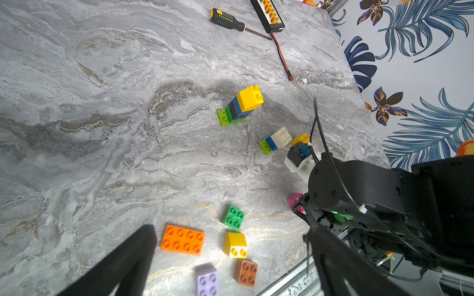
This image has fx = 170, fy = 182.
Working left-to-right across the frame, which of the small yellow brick located at (x=305, y=136) and the orange brick located at (x=183, y=241) gets handled last, the small yellow brick located at (x=305, y=136) or the orange brick located at (x=183, y=241)? the small yellow brick
To make 'the small yellow brick located at (x=305, y=136) is ___ the camera than the orange brick located at (x=183, y=241)' false, which would you put in the blank, closer to or farther from? closer to
Would a student be correct in claiming the camera is closer to the orange brick located at (x=183, y=241) than to the small yellow brick located at (x=305, y=136)? yes
Sorting by position in the frame with the lowest in the image listed first, which of the orange brick located at (x=183, y=241) or the small yellow brick located at (x=305, y=136) comes first? the orange brick
If the orange brick located at (x=183, y=241) and the small yellow brick located at (x=305, y=136) traded places in a tray, with the small yellow brick located at (x=305, y=136) moving to where the orange brick located at (x=183, y=241) is, which way in the image would the small yellow brick located at (x=305, y=136) move, left or right? left
